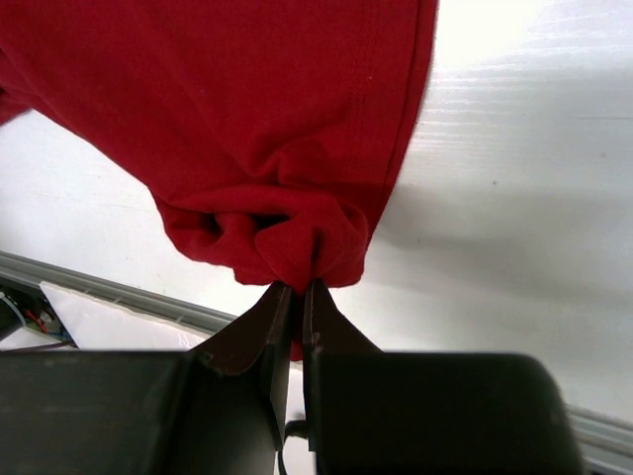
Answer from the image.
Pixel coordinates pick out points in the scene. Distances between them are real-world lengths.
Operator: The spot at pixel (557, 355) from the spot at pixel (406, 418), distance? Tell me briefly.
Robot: 22.5 cm or so.
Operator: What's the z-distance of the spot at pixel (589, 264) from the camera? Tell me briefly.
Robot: Estimated at 17.7 cm.
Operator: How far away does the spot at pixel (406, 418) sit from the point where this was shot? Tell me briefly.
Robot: Around 3.1 cm.
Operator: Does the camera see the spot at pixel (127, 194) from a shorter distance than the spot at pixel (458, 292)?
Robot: no
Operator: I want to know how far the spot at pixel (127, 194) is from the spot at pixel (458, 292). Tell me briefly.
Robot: Roughly 25.3 cm.
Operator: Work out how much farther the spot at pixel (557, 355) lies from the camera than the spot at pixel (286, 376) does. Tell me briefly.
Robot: Close to 9.6 cm.
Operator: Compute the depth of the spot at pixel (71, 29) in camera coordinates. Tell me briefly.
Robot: Approximately 21.9 cm.
